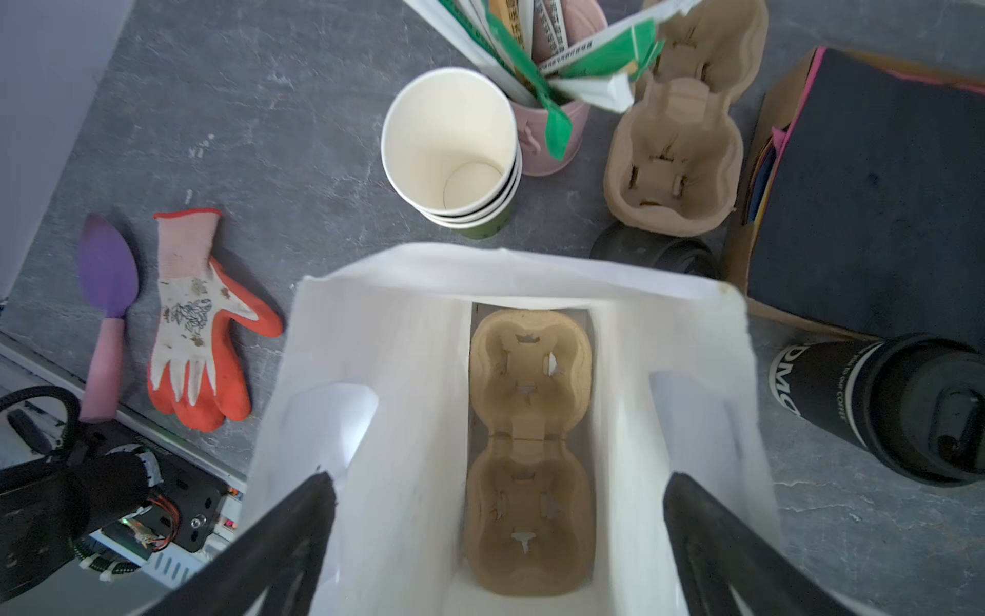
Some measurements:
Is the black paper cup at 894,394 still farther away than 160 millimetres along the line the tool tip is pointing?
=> no
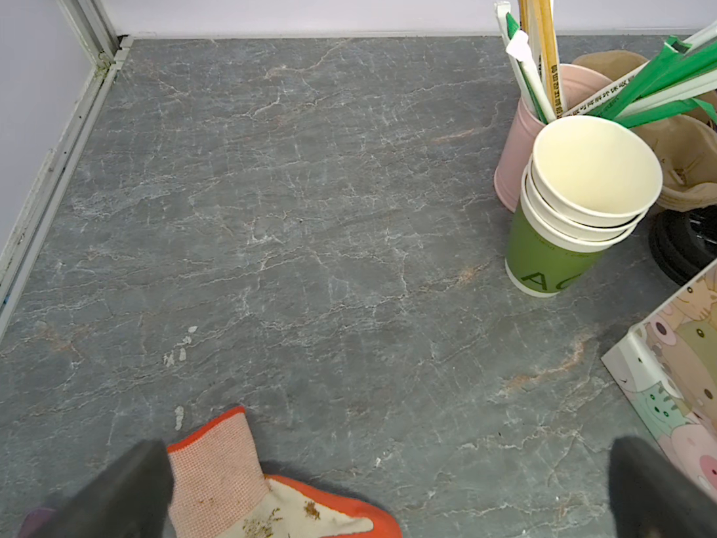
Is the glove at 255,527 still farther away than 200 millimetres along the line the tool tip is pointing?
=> no
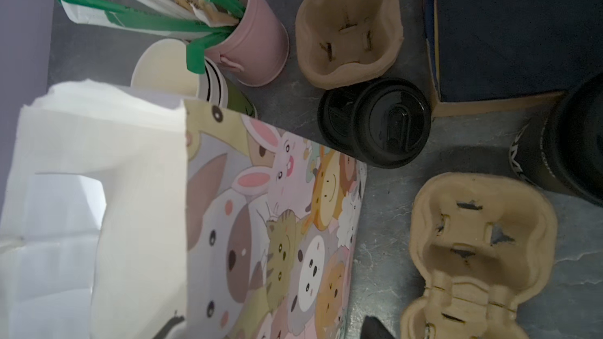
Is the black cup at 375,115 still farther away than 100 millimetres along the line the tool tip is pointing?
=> yes
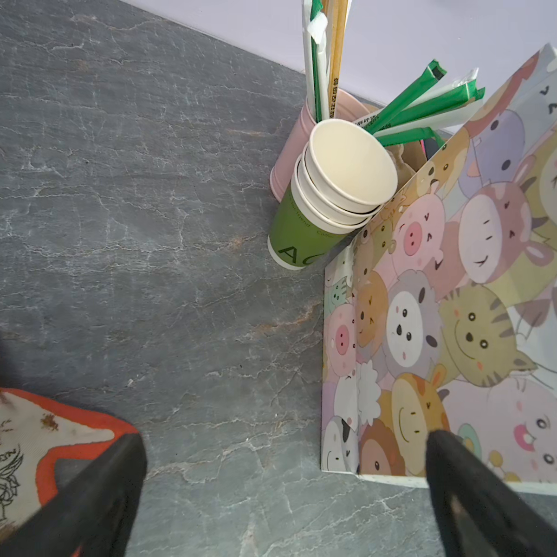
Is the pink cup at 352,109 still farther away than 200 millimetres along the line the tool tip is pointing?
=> yes
